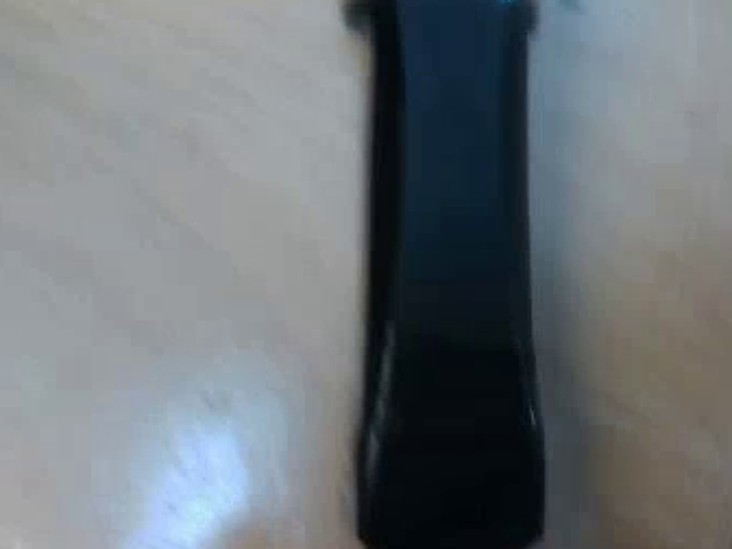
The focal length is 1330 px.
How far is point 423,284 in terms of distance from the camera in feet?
0.538

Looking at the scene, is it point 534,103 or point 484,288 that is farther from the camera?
point 534,103

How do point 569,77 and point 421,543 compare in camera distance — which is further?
point 569,77

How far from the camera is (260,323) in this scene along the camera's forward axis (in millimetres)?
193

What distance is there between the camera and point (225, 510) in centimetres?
19.1

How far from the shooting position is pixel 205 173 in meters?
0.194

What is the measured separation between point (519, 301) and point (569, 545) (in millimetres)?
47

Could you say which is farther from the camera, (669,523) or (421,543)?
(669,523)

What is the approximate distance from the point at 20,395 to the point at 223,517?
3.3 centimetres

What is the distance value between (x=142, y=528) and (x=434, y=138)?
71mm

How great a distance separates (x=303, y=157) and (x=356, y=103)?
11 millimetres

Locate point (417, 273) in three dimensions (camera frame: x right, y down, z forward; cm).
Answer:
(0.6, 0.0, 16.4)

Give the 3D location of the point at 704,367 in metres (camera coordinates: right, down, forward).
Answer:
(0.051, 0.014, 0.198)

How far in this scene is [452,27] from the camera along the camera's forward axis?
0.163 meters

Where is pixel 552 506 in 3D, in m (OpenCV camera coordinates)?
(0.027, 0.034, 0.194)

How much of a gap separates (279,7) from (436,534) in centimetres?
8.1

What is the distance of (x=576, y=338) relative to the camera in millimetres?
196

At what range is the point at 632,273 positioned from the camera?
19.8 cm

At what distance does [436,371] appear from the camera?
0.537 ft

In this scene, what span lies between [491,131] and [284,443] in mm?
57

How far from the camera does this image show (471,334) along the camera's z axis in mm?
164
